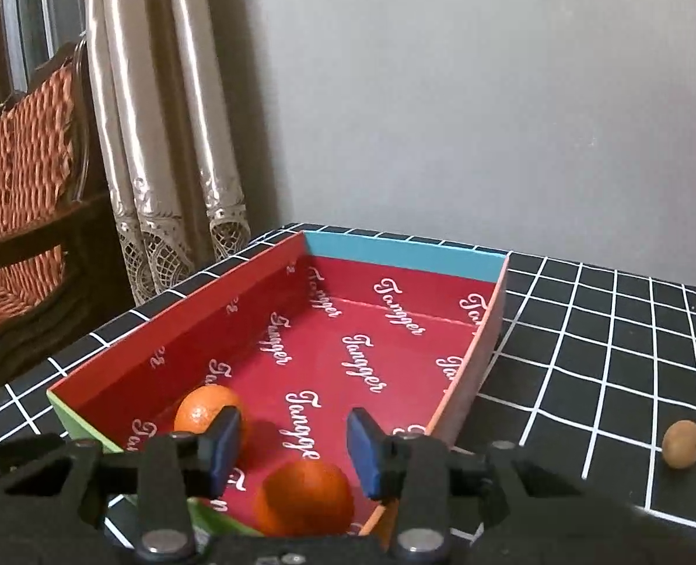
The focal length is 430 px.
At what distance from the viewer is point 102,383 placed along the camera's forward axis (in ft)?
0.66

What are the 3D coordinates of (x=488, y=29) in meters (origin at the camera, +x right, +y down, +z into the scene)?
(0.160, -0.277, 0.399)

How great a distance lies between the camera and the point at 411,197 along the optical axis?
53.5 centimetres

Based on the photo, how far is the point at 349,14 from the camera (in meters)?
0.47

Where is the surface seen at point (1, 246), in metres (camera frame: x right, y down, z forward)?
(-0.506, -0.065, 0.489)

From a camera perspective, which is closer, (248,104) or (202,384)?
(202,384)

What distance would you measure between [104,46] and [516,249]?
2.056ft

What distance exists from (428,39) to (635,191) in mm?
280

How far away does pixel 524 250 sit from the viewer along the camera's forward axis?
472 mm

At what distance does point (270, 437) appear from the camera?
22.2 centimetres

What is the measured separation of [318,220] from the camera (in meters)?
0.63

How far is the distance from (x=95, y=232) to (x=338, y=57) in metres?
0.49

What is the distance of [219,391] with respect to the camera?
0.20 meters

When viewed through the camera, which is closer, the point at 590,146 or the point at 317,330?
the point at 317,330

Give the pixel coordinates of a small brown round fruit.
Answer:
(682, 444)

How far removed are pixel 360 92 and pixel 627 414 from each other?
1.518ft

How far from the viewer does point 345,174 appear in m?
0.57

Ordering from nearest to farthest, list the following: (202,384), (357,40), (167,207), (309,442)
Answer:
(309,442)
(202,384)
(357,40)
(167,207)
